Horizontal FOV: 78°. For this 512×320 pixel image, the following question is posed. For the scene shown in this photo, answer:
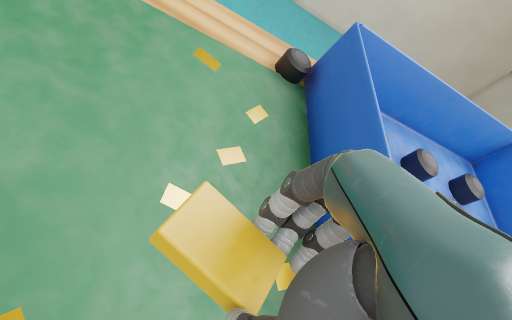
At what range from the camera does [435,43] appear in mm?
2855

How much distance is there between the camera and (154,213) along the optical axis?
35.6cm

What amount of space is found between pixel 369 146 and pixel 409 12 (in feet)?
8.931

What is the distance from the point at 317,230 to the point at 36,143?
0.296m

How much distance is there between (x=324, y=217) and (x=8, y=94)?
0.414m

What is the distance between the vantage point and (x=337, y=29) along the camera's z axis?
2.771 meters

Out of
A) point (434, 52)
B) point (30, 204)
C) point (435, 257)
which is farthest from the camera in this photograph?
point (434, 52)

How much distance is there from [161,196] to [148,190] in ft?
0.053

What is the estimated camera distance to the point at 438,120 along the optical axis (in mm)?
783

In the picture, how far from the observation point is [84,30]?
421 mm

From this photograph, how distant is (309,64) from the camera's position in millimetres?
621

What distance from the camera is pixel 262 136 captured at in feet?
1.679

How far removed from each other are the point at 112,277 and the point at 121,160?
5.03 inches

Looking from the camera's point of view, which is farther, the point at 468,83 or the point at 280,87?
the point at 468,83

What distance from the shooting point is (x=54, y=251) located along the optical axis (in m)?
0.290

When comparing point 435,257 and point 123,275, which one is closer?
point 435,257

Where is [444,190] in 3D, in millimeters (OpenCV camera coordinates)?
(447, 72, 757)

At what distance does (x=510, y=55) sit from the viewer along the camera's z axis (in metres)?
2.934

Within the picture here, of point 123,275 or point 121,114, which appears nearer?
point 123,275

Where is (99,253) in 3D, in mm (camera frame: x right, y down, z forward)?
(-151, 90, 308)

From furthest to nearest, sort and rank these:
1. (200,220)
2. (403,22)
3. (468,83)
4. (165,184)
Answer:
(468,83) > (403,22) > (165,184) > (200,220)

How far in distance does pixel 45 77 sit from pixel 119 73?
8.5 cm

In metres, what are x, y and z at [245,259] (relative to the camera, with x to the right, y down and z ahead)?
(-0.006, 0.057, 0.181)
